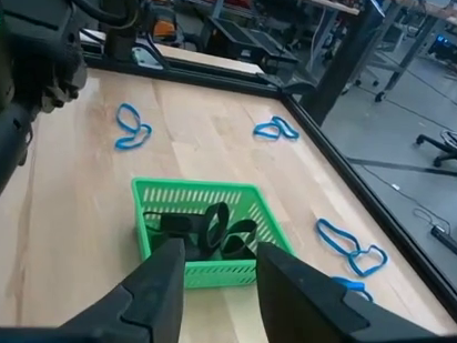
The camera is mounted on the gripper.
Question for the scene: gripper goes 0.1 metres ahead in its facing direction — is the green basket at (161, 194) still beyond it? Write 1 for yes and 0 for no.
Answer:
1
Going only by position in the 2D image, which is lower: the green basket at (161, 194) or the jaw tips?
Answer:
the jaw tips
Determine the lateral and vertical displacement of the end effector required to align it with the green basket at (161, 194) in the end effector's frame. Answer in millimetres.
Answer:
42 millimetres left; 85 millimetres down
